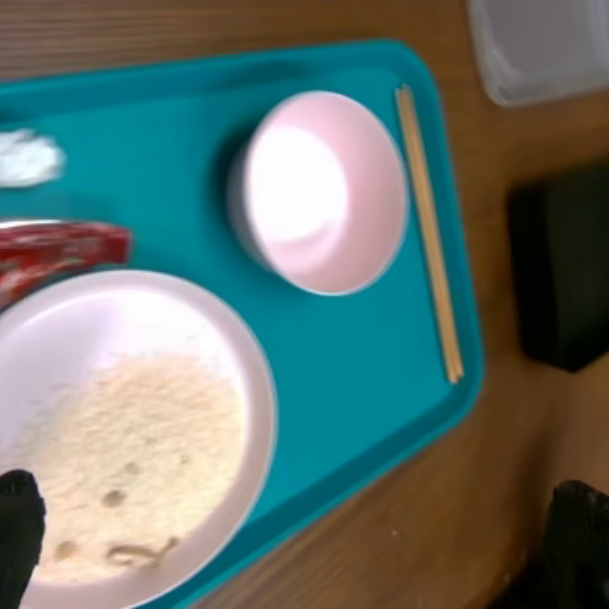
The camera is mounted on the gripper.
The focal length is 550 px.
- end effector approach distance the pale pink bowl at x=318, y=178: 28.8 centimeters
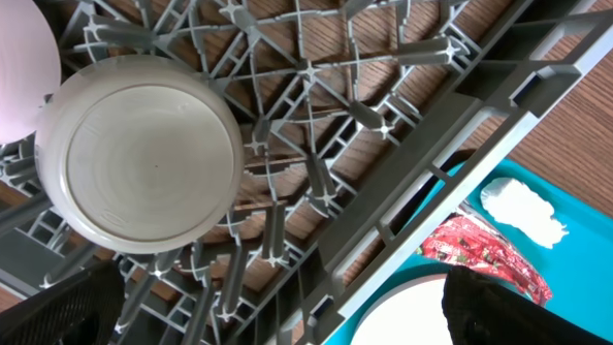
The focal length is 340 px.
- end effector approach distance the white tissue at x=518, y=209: 15.5 centimeters
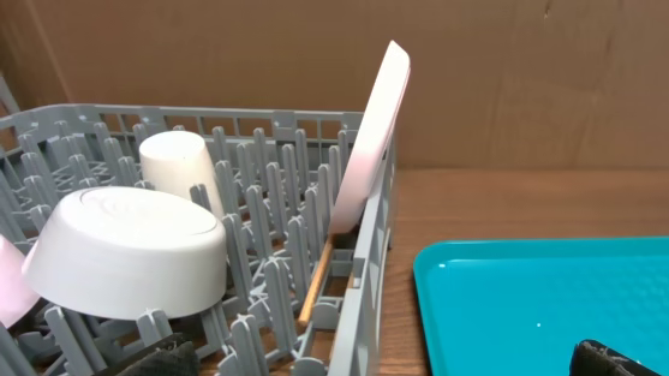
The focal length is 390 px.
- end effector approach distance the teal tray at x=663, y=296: 22.3 centimeters
